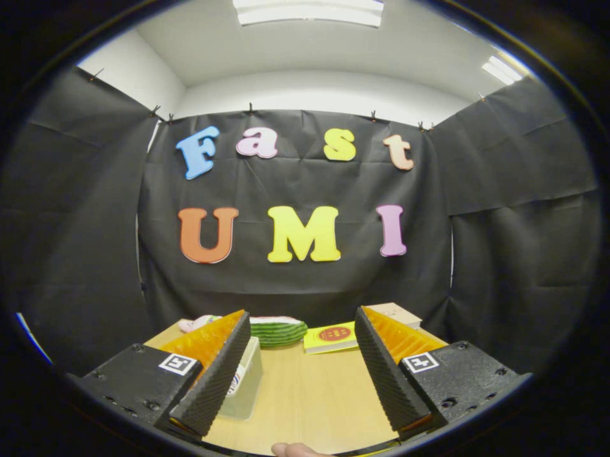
### Say whether point (385, 87) sits closer to the lens than the tan box seen at (397, 313) does.
No

### Say whether point (336, 105) sits closer to the lens than point (192, 273) does.
No

### Say whether point (184, 136) sits closer to the lens than point (133, 240) does.
No

### Find the depth of point (241, 177). I need it in metres.
1.026 m

### Range to point (282, 236), in metres?
1.003 m

